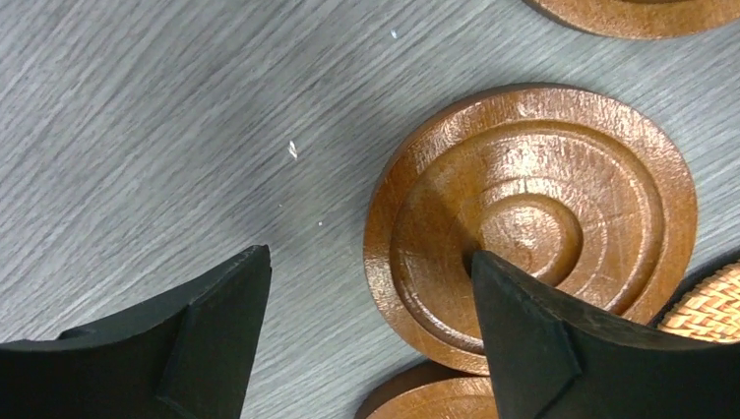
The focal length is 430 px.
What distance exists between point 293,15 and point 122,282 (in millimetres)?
121

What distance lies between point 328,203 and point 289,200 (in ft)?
0.044

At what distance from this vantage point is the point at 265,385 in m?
0.186

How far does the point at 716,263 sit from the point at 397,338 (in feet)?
0.401

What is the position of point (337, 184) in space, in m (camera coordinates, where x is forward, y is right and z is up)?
(0.146, -0.011, 0.009)

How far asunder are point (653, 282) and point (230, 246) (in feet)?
0.495

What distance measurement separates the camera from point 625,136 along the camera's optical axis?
0.126m

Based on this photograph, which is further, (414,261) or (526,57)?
(414,261)

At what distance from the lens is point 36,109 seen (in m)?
0.140

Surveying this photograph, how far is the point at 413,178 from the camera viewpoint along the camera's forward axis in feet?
0.447

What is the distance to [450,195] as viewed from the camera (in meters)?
0.140

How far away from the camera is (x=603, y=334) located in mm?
72

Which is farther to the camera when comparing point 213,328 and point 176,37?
point 176,37

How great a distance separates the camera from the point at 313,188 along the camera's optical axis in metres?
0.147

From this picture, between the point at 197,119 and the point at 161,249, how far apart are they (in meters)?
0.054

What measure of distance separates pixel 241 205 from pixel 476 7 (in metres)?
0.100

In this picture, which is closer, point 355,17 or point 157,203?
point 355,17

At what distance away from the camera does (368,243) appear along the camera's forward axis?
14.6 centimetres

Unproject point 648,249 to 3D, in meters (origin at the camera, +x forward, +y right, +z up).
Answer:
(0.141, 0.094, -0.013)

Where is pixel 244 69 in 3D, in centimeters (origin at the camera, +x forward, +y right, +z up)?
(13.2, -3.9, 4.4)

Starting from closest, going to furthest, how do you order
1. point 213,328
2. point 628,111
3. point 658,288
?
point 213,328 → point 628,111 → point 658,288

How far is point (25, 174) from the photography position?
0.150 meters

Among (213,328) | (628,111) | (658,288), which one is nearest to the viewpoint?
(213,328)
